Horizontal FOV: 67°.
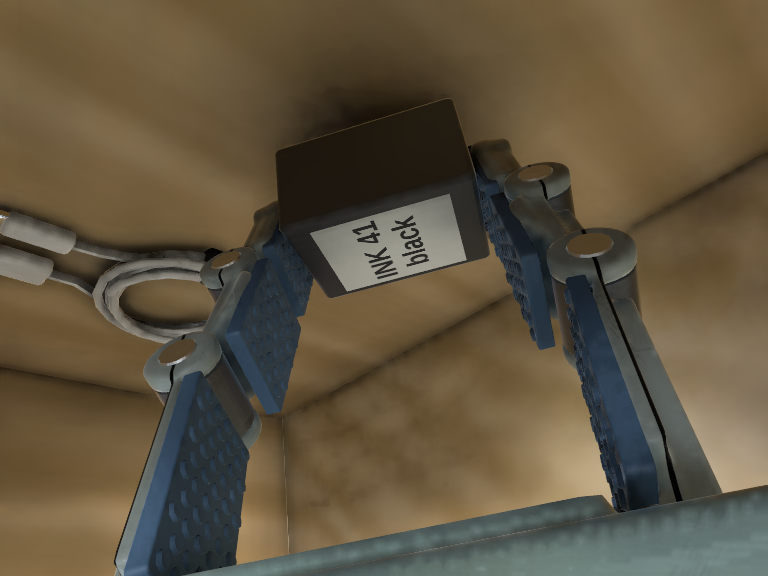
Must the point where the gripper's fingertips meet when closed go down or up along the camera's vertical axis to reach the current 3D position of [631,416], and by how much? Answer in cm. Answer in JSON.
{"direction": "down", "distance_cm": 3.2}

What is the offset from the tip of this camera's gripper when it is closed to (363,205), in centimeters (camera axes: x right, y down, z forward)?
(-0.7, -0.7, -1.2)

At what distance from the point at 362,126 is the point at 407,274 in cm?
4.8

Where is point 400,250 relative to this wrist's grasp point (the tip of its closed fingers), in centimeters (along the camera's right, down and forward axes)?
(0.4, 0.4, 0.6)

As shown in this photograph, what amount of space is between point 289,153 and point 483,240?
64mm

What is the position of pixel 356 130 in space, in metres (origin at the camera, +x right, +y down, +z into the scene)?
(-0.008, -0.046, 0.172)

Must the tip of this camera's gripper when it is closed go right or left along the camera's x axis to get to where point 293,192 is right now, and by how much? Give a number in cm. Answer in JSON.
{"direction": "left", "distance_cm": 2.7}

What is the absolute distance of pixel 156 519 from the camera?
0.275ft

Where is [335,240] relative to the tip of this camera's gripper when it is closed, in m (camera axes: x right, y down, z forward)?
(-0.015, 0.002, -0.003)

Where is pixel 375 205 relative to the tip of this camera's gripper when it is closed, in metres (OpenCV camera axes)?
(-0.004, -0.007, -0.012)

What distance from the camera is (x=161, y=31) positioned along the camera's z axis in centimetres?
16.3

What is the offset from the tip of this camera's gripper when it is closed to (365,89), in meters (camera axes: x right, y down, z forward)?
(-0.007, -0.049, 0.020)

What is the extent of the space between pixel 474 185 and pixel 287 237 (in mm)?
54

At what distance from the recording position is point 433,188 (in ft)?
0.509

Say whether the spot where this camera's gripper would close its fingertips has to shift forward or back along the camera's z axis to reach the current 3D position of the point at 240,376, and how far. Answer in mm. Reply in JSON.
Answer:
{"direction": "back", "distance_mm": 33}

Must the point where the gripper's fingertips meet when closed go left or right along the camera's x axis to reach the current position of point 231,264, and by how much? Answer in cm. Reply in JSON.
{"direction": "left", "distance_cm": 4.1}

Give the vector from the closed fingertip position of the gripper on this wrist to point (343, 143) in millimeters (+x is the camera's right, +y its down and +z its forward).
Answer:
(-13, -27, 1)

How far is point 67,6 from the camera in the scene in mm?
154

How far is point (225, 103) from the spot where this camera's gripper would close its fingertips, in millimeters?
70

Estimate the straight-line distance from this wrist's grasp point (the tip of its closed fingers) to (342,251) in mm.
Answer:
14
